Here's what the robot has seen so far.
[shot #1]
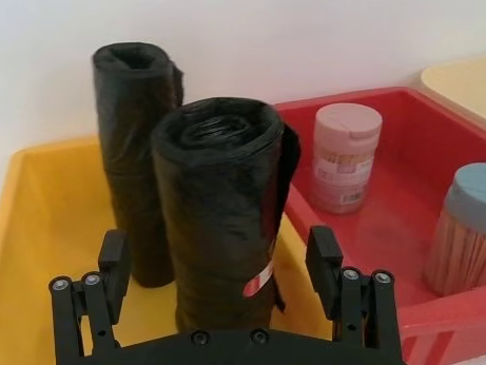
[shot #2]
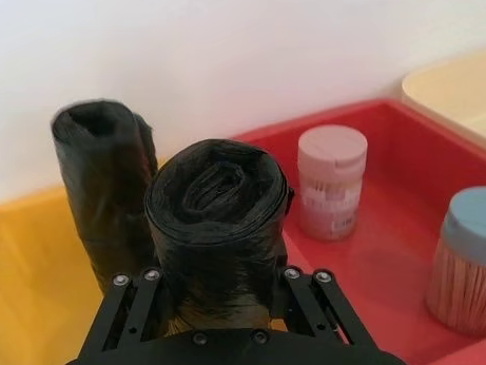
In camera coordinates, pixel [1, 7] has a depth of 24.4 cm.
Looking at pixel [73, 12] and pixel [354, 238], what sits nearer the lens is pixel [73, 12].
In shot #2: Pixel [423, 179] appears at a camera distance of 38.1 cm.
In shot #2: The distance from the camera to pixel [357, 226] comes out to 38.0 cm.
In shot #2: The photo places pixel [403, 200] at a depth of 40.8 cm.
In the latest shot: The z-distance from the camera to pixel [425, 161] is 37.3 cm.
